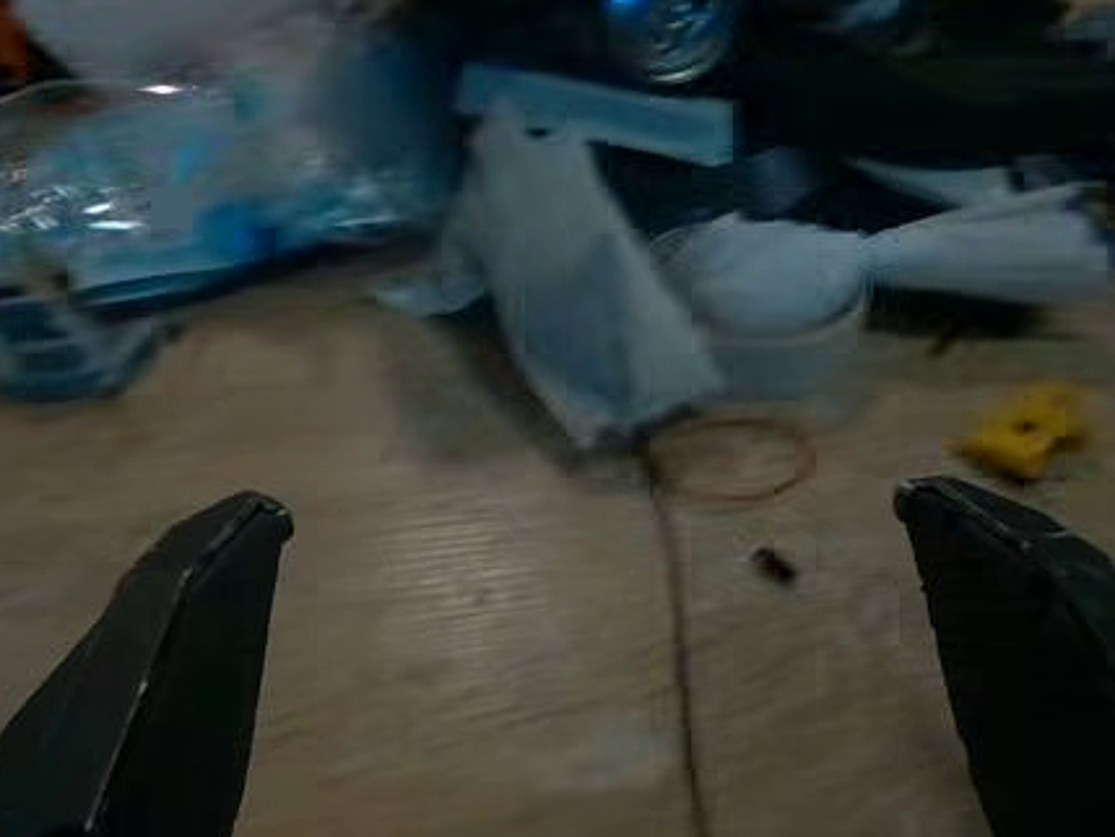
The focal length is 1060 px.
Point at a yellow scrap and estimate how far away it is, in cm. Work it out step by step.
Pixel: (1025, 427)
Edge pixels: (1005, 404), (1050, 461)
Size in the image = √((1050 − 1005)² + (461 − 404)²) = 73 px
Real size ≈ 2.3 cm
Distance = focal length × real size / size in the image = 1060 × 2.3 / 73 = 33.4 cm
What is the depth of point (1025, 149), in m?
0.444
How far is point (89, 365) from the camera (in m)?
0.364
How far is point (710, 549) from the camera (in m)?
0.300
